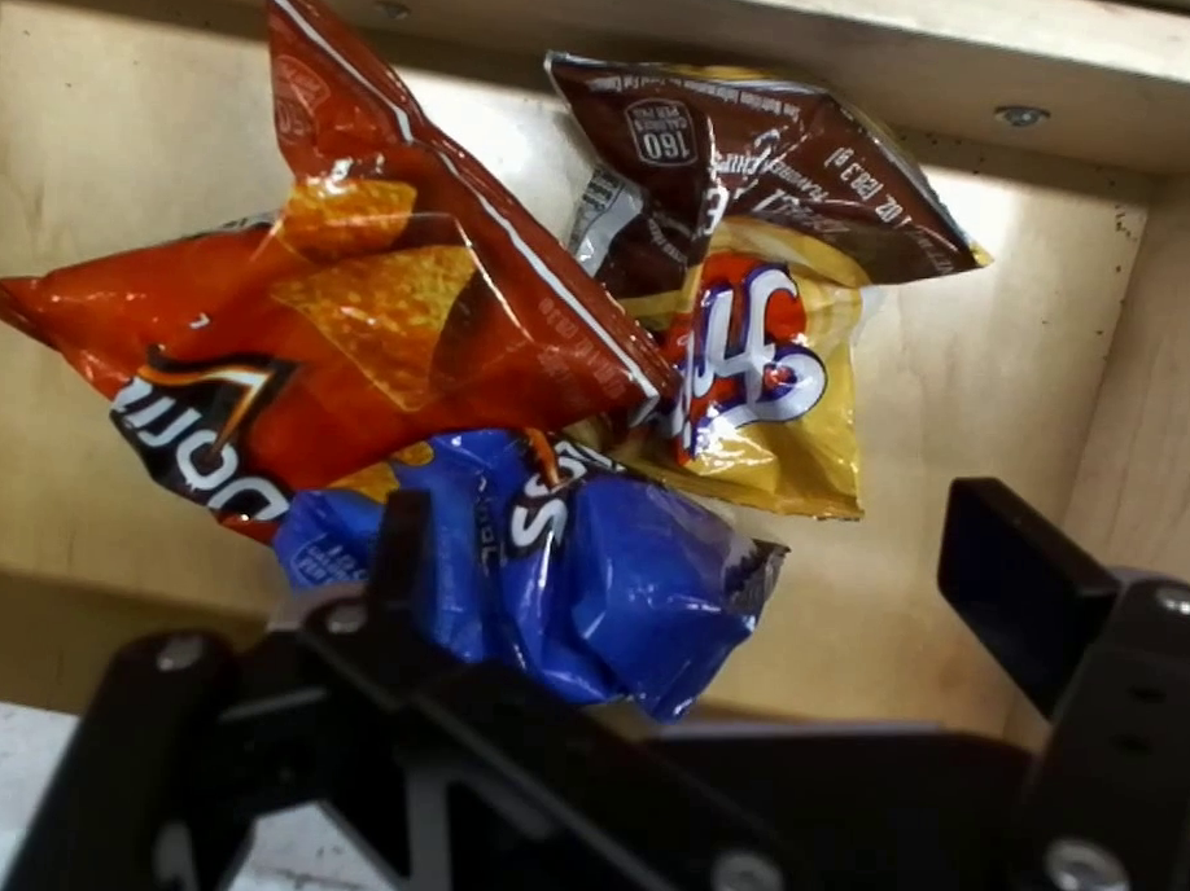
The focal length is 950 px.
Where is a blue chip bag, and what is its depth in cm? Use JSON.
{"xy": [598, 588], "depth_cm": 18.5}
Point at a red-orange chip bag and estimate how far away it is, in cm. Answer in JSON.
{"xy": [292, 342], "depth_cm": 21.6}
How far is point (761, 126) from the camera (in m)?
0.23
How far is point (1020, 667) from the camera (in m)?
0.14
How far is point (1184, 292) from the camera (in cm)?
25.4
